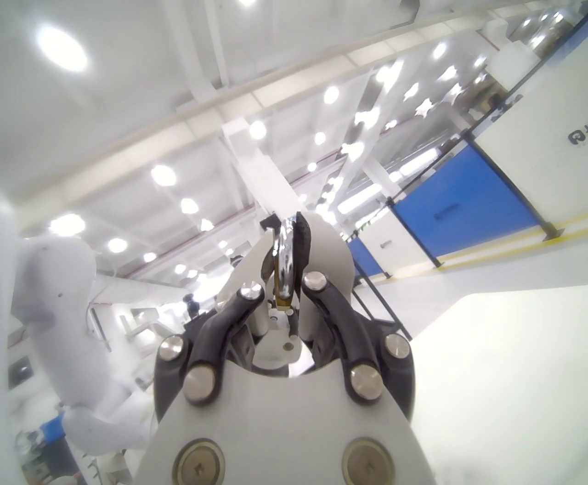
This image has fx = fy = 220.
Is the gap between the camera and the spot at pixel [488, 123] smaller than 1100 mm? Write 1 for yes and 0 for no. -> 0
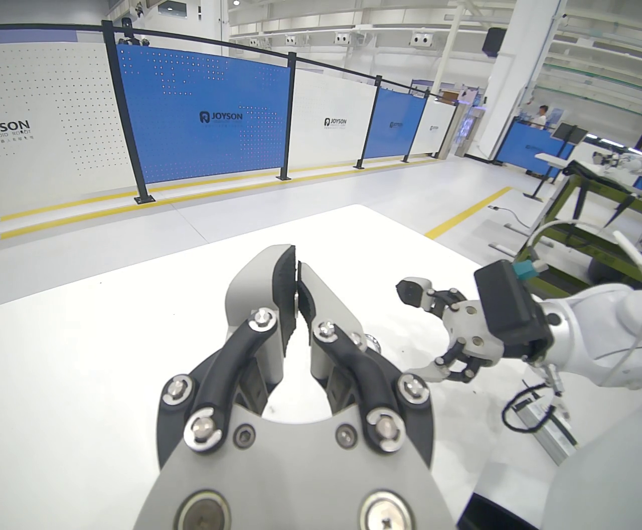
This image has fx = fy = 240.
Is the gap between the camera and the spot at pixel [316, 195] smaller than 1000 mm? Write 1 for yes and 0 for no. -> 0
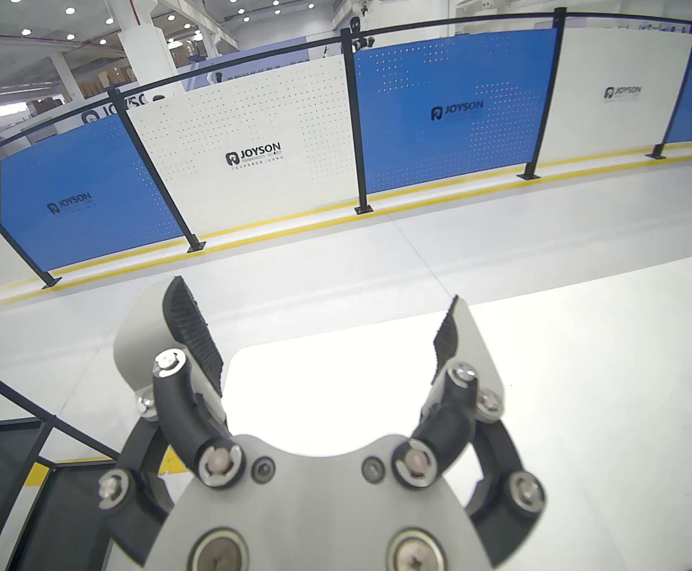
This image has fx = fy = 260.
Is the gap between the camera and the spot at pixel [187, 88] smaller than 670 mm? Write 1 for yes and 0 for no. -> 0
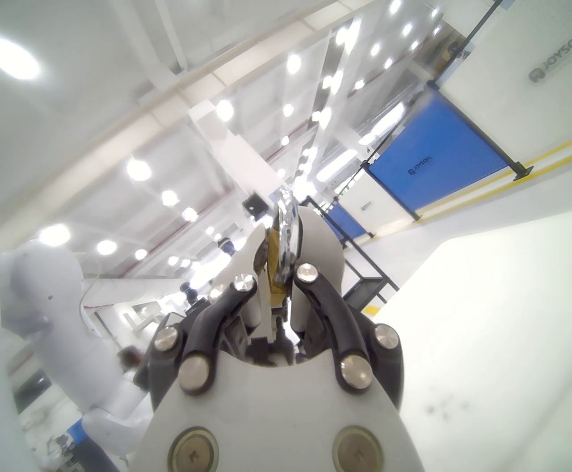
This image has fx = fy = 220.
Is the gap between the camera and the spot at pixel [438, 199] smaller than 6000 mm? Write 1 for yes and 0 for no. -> 1
